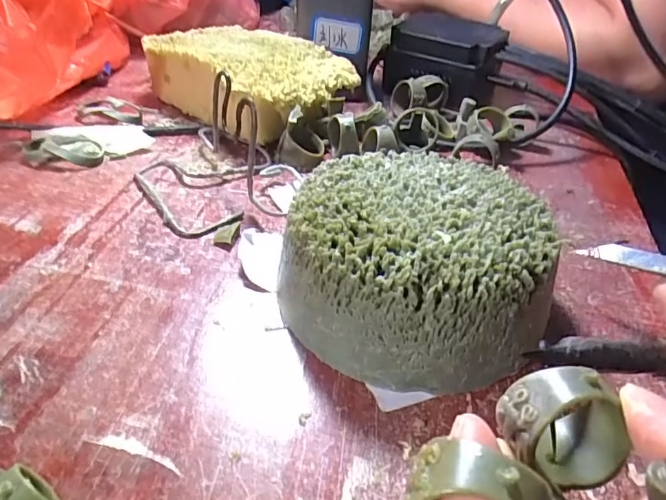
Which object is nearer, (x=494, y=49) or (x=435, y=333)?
(x=435, y=333)

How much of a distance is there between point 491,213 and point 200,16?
400 millimetres

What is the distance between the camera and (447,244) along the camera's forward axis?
0.166m

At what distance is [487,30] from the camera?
384 mm

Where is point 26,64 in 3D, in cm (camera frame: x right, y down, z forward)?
(-17.5, -10.6, 28.4)

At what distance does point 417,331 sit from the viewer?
16.1cm

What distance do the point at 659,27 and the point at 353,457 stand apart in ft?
1.357

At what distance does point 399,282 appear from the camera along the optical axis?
0.158 metres

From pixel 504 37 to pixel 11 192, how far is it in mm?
352

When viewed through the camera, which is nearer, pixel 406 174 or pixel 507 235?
pixel 507 235

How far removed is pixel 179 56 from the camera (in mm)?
326

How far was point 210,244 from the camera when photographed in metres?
0.236

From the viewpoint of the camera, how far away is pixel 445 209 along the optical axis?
18.5 centimetres

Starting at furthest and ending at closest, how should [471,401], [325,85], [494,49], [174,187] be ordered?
[494,49] > [325,85] > [174,187] > [471,401]

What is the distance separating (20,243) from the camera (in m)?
0.229

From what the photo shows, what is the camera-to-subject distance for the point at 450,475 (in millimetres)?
83

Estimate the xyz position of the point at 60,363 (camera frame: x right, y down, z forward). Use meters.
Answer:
(-0.096, 0.040, 0.176)

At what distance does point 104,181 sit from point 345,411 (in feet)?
0.636

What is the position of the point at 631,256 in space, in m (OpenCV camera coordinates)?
(0.118, 0.003, 0.197)

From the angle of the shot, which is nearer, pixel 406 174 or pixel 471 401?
pixel 471 401

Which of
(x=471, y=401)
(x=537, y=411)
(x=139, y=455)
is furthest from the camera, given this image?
(x=471, y=401)

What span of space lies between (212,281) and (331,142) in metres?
0.139

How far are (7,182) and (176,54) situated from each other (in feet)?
0.429
